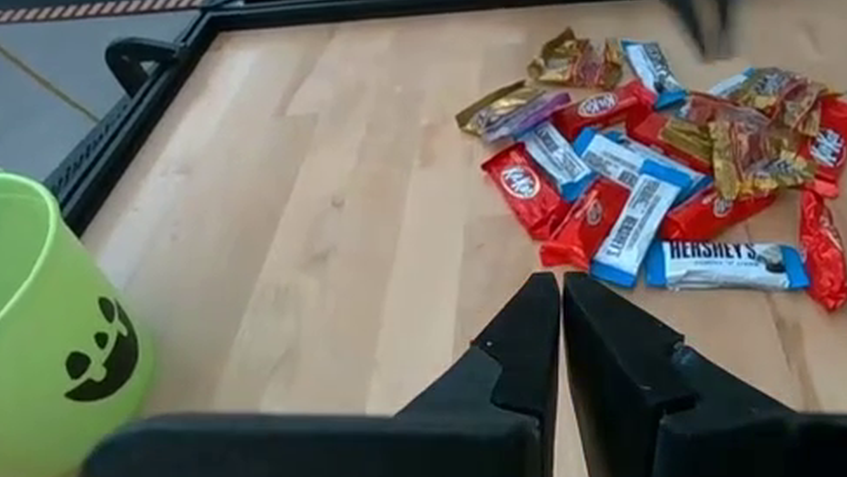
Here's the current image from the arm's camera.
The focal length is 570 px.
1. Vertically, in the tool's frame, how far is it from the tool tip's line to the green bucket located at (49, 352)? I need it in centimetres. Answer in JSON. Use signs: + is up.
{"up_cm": -9.9}
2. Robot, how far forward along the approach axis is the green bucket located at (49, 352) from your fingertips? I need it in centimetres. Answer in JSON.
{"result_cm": 12.8}
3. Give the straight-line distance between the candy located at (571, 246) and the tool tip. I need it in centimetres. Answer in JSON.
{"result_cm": 24.9}
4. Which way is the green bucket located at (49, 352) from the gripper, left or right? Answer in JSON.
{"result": "left"}
